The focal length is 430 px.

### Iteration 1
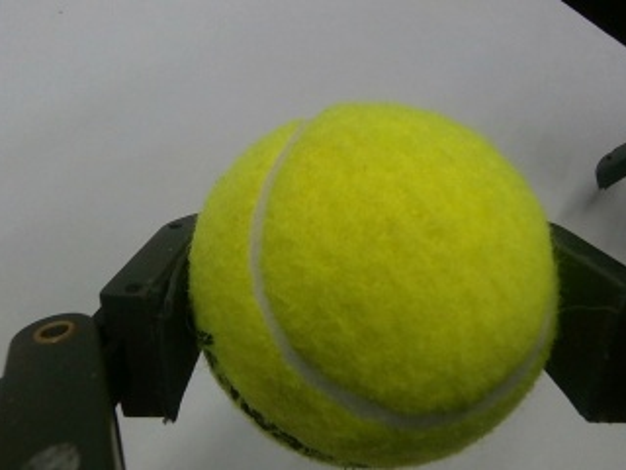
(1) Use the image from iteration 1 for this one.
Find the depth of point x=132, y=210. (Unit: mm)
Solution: Around 215 mm.

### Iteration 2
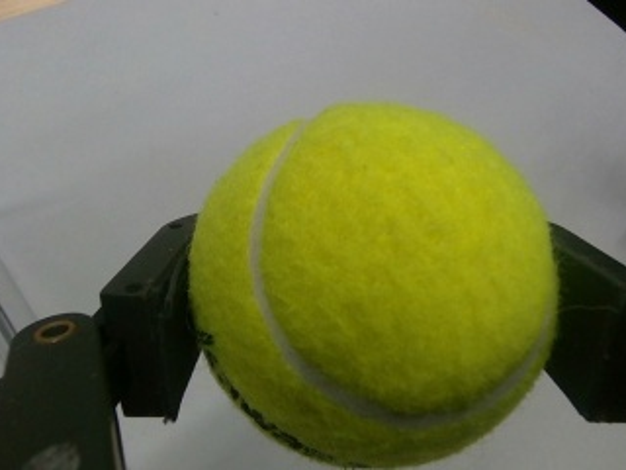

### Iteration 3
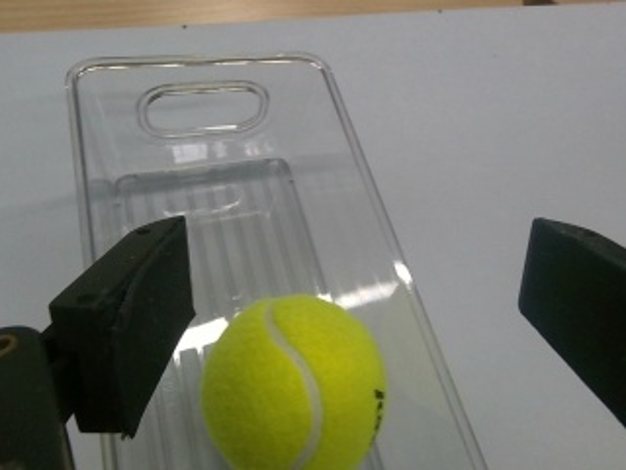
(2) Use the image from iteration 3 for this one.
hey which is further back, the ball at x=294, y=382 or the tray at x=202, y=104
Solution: The tray.
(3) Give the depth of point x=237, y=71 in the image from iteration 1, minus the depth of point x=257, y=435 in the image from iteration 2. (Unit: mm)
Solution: 69 mm.
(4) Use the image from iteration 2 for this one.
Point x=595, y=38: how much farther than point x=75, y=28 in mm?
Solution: Around 142 mm.
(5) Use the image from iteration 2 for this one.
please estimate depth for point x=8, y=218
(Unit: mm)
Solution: Around 218 mm.
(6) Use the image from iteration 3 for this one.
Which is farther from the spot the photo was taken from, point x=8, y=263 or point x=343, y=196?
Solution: Point x=343, y=196.
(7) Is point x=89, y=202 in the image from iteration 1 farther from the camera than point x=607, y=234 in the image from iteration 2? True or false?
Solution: False.
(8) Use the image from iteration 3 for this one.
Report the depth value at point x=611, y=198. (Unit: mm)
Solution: Around 294 mm.
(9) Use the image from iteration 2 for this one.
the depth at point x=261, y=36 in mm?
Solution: Around 311 mm.
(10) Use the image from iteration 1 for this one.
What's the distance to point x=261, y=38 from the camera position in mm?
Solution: Around 286 mm.
